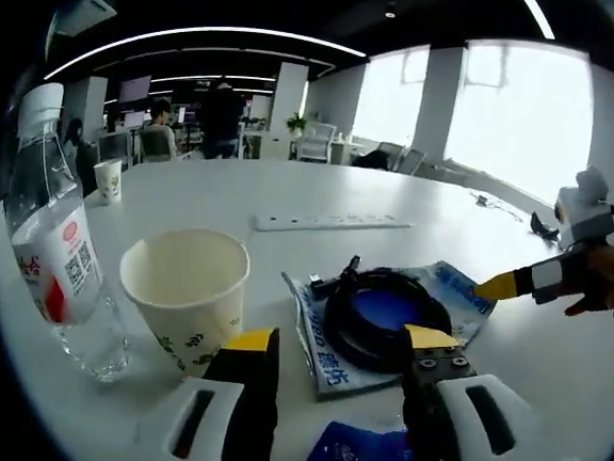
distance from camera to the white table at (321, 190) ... 21.1 in
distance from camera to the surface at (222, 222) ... 12.6 in
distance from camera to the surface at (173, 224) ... 11.6 in
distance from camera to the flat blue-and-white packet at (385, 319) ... 6.6 in
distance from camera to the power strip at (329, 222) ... 14.5 in
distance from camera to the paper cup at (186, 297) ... 5.2 in
